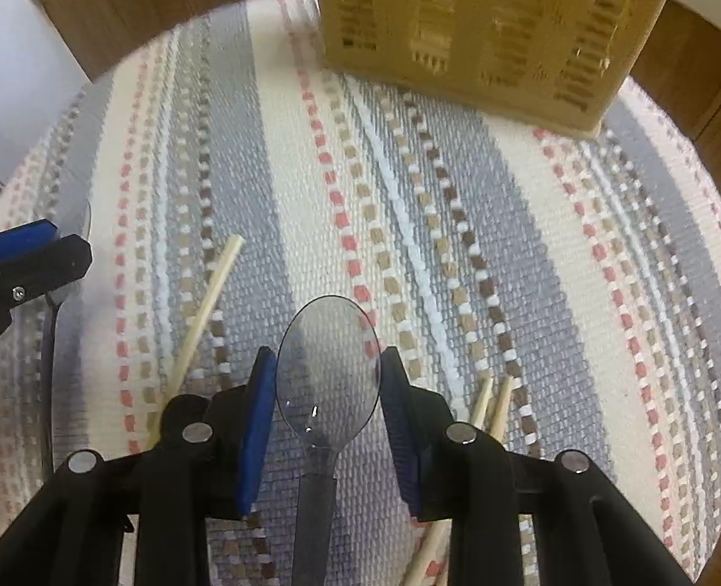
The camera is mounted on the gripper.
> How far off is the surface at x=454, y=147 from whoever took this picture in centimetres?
19.7 centimetres
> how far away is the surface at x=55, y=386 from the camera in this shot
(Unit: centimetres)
16.4 centimetres
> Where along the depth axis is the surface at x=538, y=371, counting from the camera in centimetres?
15.9 centimetres
